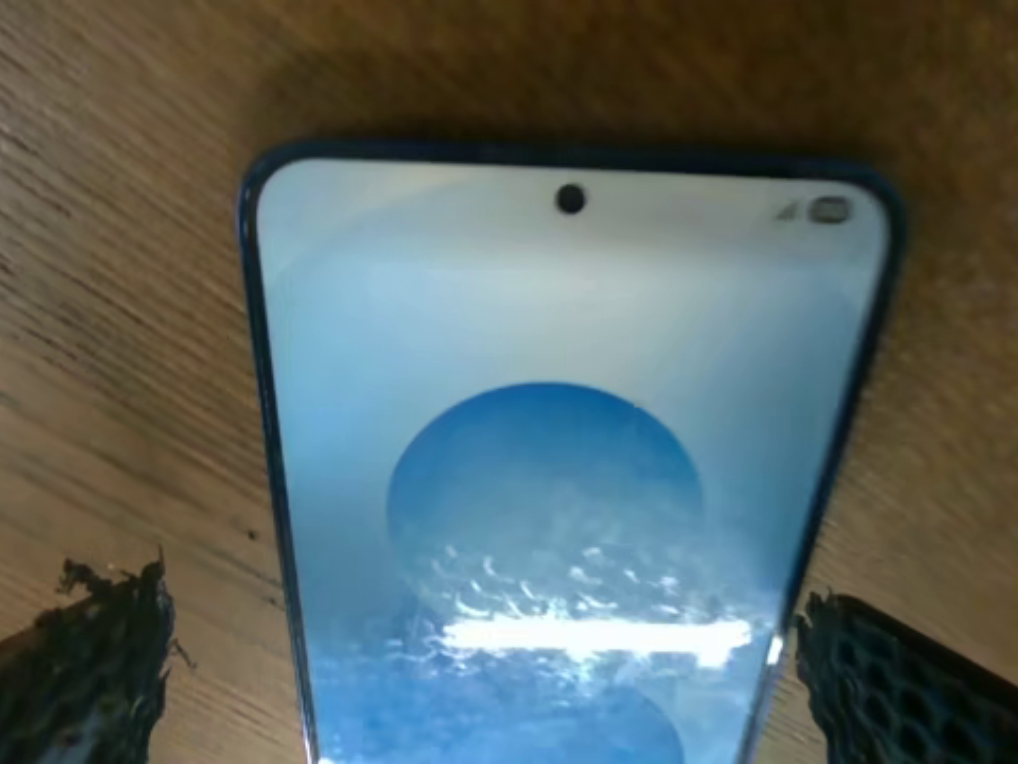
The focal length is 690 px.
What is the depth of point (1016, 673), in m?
0.128
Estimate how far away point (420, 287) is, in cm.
9.0
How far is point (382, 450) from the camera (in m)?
0.100
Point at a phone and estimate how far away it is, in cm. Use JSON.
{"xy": [567, 325], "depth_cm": 9.2}
